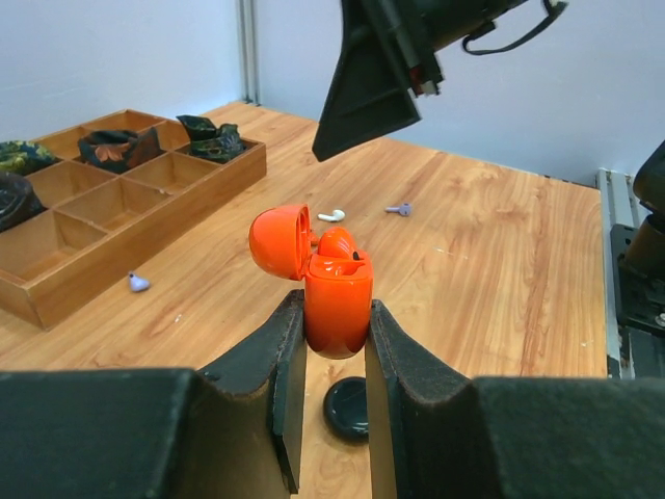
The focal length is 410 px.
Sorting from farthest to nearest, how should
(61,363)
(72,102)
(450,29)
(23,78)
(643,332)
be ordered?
(72,102) → (23,78) → (643,332) → (61,363) → (450,29)

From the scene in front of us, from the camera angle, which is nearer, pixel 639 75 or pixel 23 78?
pixel 23 78

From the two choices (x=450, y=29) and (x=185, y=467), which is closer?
(x=185, y=467)

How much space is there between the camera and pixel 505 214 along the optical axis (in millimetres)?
547

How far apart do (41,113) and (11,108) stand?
0.036 m

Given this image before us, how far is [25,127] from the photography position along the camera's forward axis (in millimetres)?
542

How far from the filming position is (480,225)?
0.521m

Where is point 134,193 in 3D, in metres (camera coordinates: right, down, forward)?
(-0.236, -0.069, 0.467)

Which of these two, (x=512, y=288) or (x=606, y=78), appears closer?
(x=512, y=288)

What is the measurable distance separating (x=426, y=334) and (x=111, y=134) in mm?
451

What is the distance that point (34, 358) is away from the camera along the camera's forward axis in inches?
12.51

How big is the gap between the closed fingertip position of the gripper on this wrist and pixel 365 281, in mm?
39

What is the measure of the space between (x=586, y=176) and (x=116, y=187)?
2.430ft

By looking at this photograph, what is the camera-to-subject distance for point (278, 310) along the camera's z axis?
0.126 metres

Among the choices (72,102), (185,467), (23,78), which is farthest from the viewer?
(72,102)

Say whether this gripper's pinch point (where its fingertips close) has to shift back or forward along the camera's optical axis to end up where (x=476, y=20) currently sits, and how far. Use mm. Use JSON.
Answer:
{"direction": "forward", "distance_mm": 101}

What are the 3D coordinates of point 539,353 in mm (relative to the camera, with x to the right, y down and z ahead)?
(177, 89, 355)

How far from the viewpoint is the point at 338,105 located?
0.272 m

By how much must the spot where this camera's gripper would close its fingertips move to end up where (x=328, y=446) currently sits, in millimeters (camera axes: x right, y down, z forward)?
(-6, 114, 127)

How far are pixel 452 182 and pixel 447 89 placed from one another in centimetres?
23.4

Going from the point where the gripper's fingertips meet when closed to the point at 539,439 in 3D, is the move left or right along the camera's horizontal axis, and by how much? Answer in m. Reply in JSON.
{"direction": "right", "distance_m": 0.016}

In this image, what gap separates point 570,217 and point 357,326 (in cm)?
54.2

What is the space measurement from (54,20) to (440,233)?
578mm

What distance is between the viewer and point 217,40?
31.56 inches

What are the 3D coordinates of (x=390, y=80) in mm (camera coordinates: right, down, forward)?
(33, -110, 258)

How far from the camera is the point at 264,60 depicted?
88.4 centimetres

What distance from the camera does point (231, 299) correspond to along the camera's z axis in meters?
0.384
